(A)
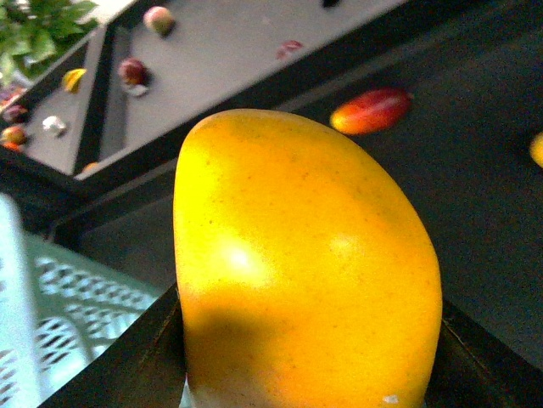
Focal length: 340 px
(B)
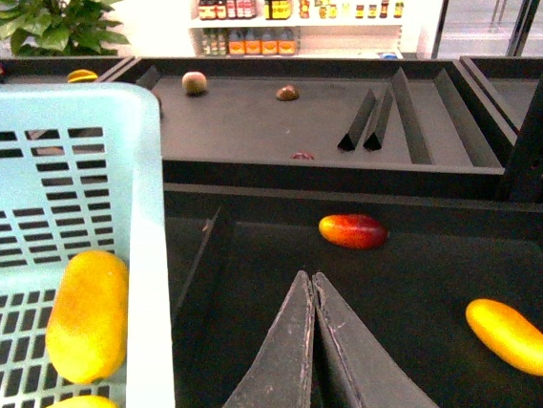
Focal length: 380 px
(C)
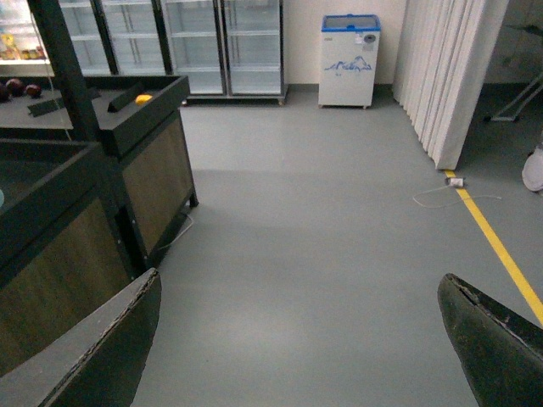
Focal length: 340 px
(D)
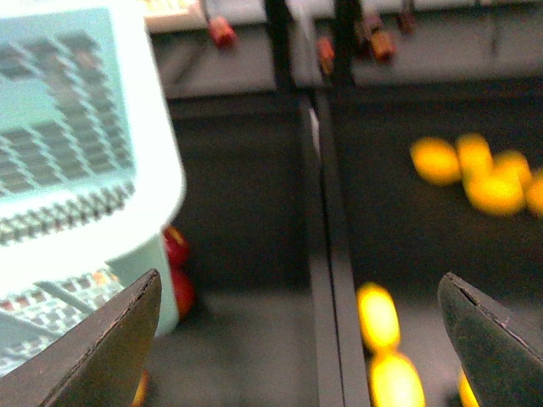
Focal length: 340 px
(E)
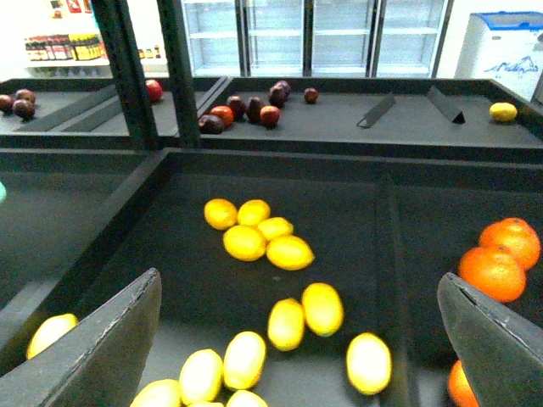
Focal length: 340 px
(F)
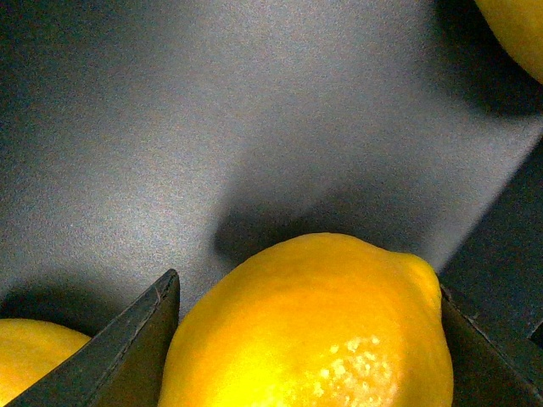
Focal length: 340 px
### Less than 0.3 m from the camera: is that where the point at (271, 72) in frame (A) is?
nope

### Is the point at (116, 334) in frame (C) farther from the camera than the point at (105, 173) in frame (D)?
nope

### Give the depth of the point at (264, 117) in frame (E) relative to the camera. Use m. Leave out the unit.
1.243

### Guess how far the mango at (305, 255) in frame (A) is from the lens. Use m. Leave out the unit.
0.063

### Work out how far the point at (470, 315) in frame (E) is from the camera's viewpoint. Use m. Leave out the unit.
0.086

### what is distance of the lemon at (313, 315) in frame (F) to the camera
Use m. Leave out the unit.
0.065

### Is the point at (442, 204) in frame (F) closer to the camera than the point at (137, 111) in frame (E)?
yep

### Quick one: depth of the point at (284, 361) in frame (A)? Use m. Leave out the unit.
0.065

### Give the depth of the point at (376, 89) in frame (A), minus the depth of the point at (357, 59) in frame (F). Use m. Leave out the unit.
0.438

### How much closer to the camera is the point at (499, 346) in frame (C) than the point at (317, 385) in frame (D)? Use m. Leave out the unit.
0.341

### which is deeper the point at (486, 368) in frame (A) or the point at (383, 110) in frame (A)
point at (383, 110) in frame (A)

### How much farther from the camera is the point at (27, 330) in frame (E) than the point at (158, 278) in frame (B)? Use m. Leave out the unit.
0.324

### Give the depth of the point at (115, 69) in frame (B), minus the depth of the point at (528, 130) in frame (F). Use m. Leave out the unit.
1.288

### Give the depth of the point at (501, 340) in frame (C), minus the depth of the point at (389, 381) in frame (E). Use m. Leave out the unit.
-0.364

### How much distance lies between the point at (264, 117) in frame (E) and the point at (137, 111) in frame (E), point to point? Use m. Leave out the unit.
0.471

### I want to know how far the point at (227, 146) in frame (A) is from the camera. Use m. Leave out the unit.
0.075

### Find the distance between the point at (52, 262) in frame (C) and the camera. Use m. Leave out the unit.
0.813

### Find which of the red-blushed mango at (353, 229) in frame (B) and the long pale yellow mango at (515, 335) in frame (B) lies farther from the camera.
red-blushed mango

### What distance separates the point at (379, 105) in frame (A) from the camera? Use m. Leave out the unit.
0.519

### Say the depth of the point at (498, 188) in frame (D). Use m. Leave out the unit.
0.613

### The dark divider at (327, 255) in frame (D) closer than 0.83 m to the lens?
yep

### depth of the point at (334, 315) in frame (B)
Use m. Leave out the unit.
0.080

